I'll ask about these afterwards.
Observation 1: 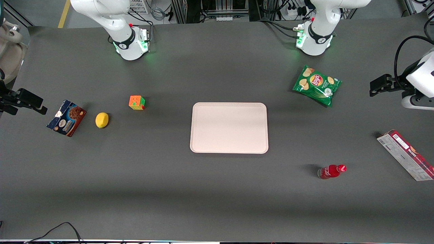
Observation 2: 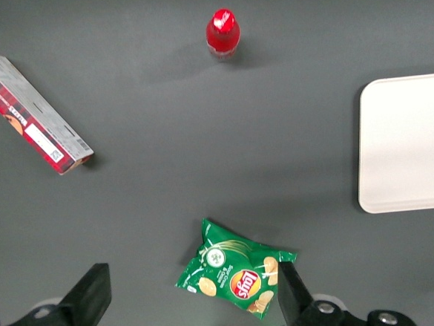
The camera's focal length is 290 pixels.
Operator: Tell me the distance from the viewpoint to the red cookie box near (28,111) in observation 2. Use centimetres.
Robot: ~47.4 cm
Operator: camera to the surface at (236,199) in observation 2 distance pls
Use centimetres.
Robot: ~58.9 cm
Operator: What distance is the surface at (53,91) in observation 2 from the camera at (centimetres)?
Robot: ~55.0 cm
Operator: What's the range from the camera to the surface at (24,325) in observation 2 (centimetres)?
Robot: ~9.6 cm
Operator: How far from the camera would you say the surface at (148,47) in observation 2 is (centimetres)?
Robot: ~53.2 cm
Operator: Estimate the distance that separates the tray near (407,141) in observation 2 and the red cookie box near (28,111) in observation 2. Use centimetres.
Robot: ~68.4 cm
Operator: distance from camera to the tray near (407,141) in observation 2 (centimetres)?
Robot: ~55.4 cm
